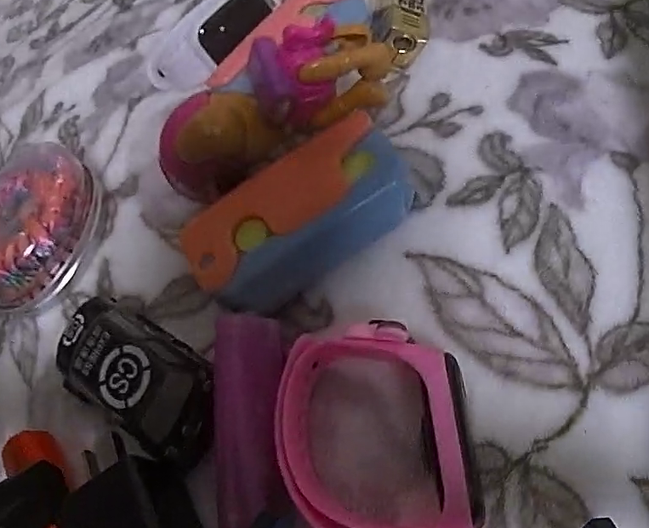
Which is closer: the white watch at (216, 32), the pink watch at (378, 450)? Between the pink watch at (378, 450) and the white watch at (216, 32), the nearer to the camera turns out to be the pink watch.
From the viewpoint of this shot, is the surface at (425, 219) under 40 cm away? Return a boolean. true
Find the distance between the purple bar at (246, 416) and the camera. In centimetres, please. The purple bar at (246, 416) appears at a camera distance of 13.2 cm.
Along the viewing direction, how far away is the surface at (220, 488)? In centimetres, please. The surface at (220, 488) lies at roughly 12.6 cm from the camera.
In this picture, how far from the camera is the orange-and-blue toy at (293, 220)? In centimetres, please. In this image, the depth of the orange-and-blue toy at (293, 220) is roughly 15.2 cm.
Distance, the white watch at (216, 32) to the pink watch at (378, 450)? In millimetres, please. Straight-line distance, the white watch at (216, 32) to the pink watch at (378, 450): 175 mm.
